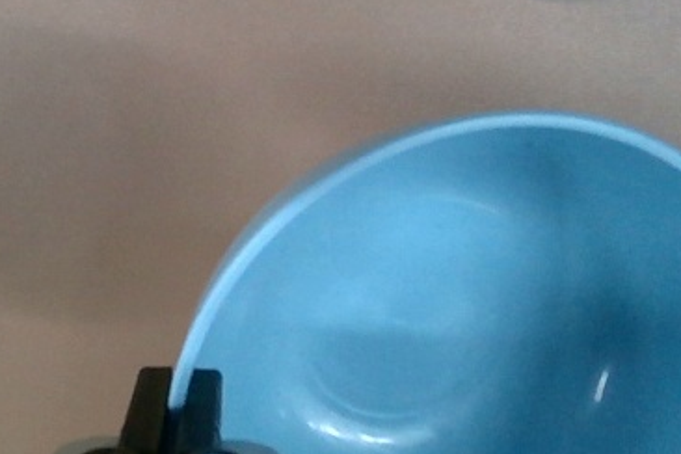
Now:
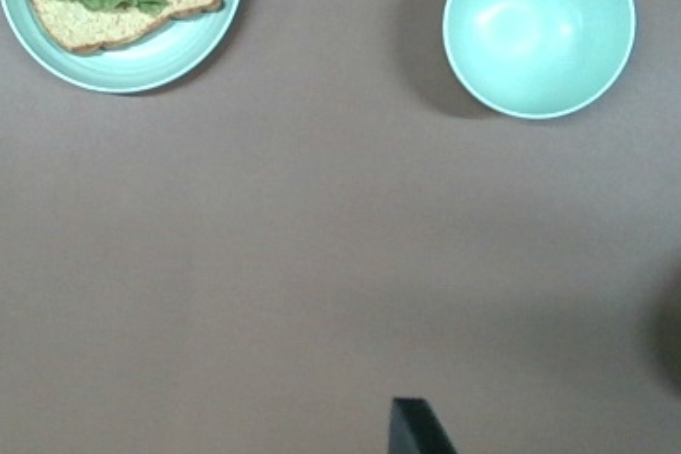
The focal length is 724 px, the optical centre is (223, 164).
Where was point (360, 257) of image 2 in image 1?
[213, 195]
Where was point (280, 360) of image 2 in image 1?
[75, 346]
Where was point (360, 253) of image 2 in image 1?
[214, 189]
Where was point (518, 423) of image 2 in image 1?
hidden
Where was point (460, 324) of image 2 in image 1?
hidden
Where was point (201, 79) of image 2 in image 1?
out of view
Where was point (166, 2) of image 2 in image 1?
out of view
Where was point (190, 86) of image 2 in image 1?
out of view
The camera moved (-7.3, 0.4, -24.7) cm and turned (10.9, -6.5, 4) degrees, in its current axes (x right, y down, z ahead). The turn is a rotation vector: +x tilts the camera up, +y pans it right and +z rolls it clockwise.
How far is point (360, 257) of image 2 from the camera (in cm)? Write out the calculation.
Same point in image 1: (213, 195)
Lens distortion: small
Corrected for the turn = (213, 195) rotated by (-10.9, 6.5, -4) degrees = (304, 334)
Shift in y = 334 - 257 = 77 px
Pixels from centre = 334 - 164 = 170 px
Depth = (focal length * move down - pixels from centre * move ahead) / shift = (724 * 0.4 - 170 * (-24.7)) / 77 = (289.6 - (-4199)) / 77 = 4488.6 / 77 = 58.3 cm
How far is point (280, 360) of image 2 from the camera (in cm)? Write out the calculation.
Same point in image 1: (75, 346)
Lens distortion: small
Corrected for the turn = (75, 346) rotated by (-10.9, 6.5, -4) degrees = (170, 505)
Shift in y = 505 - 360 = 145 px
Pixels from centre = 505 - 164 = 341 px
Depth = (focal length * move down - pixels from centre * move ahead) / shift = (724 * 0.4 - 341 * (-24.7)) / 145 = (289.6 - (-8422.7)) / 145 = 8712.3 / 145 = 60.1 cm
